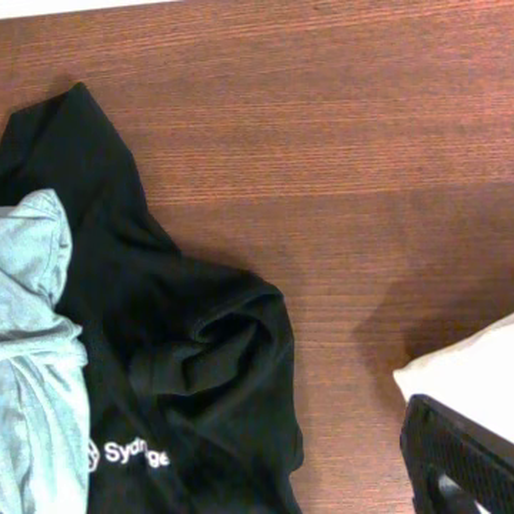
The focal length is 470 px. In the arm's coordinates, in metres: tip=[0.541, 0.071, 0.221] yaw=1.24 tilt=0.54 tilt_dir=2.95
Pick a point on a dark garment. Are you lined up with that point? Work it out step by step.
Dark garment: at (196, 449)
Where the gripper would land: (219, 337)
Gap right in the image ≈ -0.015 m
Gap up in the image ≈ -0.071 m
Image right, in the arm's axes = (cos(yaw), sin(yaw)) = (cos(1.24), sin(1.24)) = (0.325, 0.946)
Image up, in the arm's axes = (-sin(yaw), cos(yaw)) = (-0.946, 0.325)
Move = gap right × image right + gap up × image up = -0.015 × (0.325, 0.946) + (-0.071) × (-0.946, 0.325) = (0.062, -0.037) m
New position = tip + move = (0.541, 0.071) + (0.062, -0.037) = (0.603, 0.034) m
Distance to move = √(0.062² + (-0.037)²) = 0.072 m
Lined up (within 0.02 m)? 0.072 ≥ 0.02, so no
